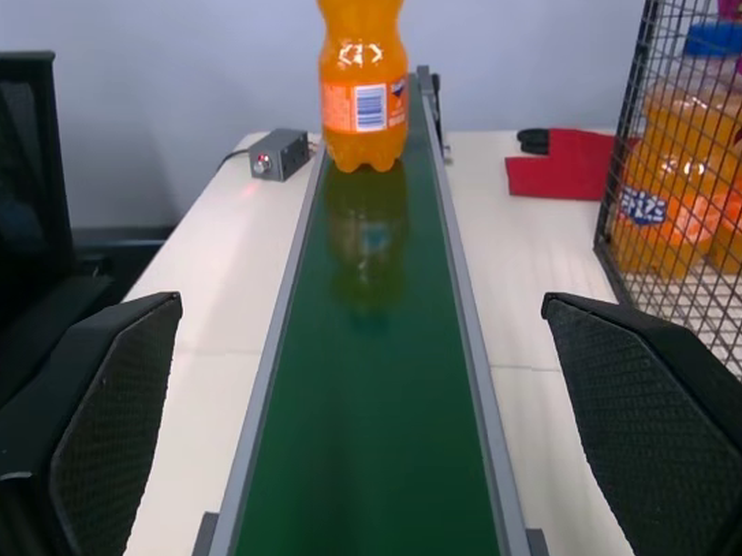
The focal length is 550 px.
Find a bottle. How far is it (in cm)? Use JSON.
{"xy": [362, 63], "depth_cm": 36.8}
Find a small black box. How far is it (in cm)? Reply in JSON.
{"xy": [279, 153], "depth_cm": 59.7}
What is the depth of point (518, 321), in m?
0.35
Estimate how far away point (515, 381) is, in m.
0.30
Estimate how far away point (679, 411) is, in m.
0.07
